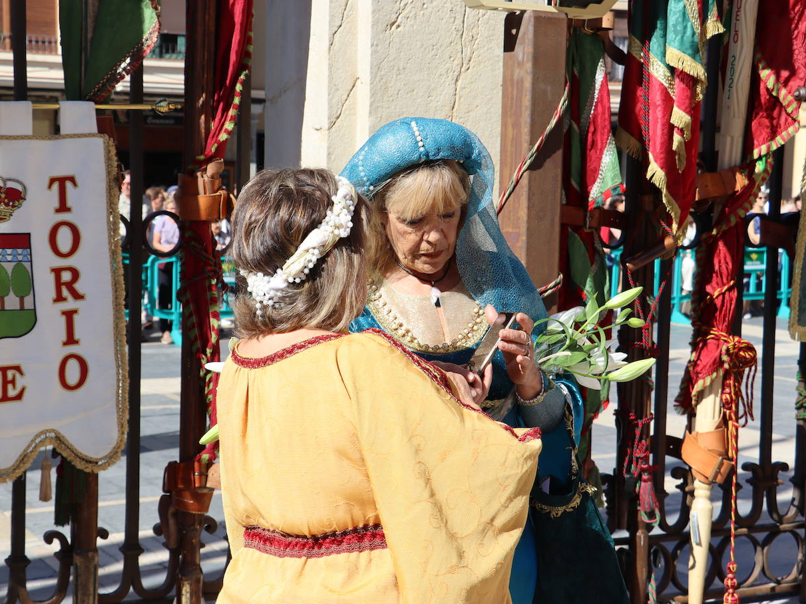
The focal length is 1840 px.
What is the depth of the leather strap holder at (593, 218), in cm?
630.5
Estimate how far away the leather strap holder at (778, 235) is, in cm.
732.4
